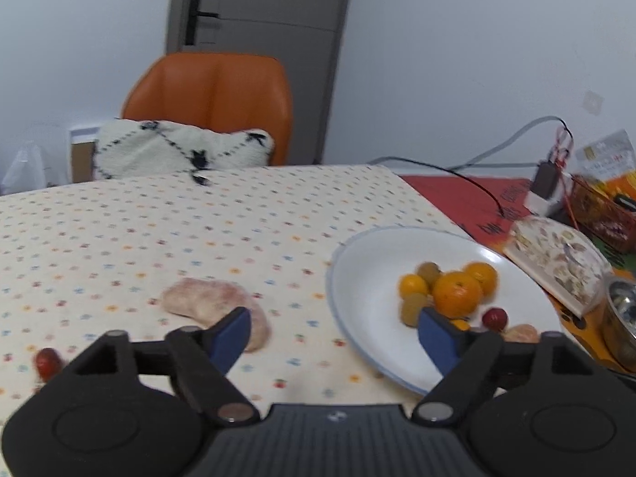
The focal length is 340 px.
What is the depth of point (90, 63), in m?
1.122
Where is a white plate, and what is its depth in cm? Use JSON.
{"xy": [366, 270], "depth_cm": 29.8}
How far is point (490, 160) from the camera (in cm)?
94.4
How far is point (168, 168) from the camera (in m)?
0.732
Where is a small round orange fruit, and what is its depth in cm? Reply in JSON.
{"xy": [412, 284], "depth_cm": 28.6}
